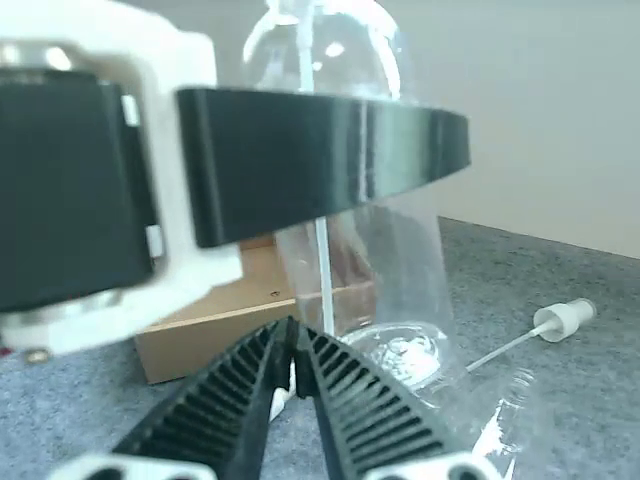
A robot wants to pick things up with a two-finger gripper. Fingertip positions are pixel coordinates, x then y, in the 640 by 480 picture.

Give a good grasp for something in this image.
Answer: [[534, 309], [580, 349]]

